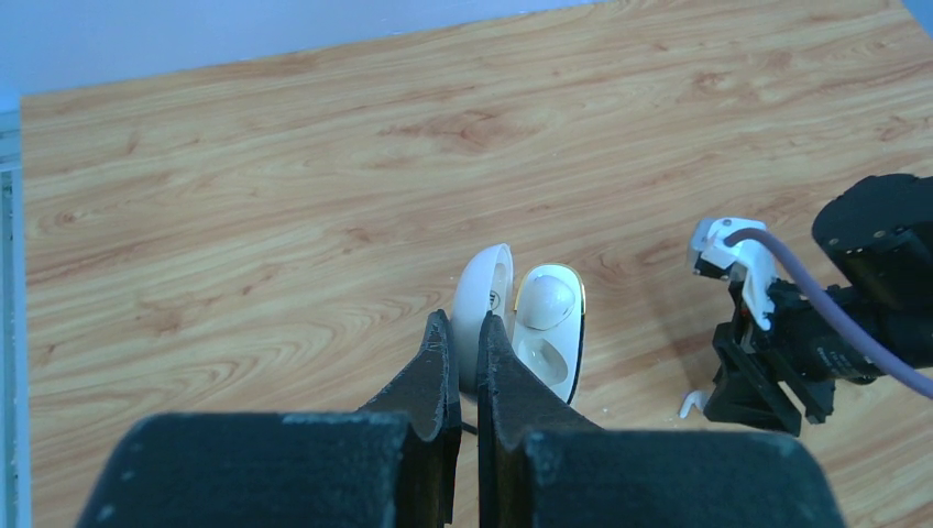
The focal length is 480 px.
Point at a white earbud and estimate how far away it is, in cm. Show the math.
Location: (549, 297)
Endpoints: (523, 324), (565, 283)
Size in pixels = √((565 - 523)² + (324 - 283)²) = 59 px
Real size ≈ 1.8 cm
Depth = focal length × real size / size in pixels = 480 × 1.8 / 59 = 14.6 cm
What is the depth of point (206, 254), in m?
0.441
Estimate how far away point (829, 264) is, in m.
0.506
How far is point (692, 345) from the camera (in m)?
0.457
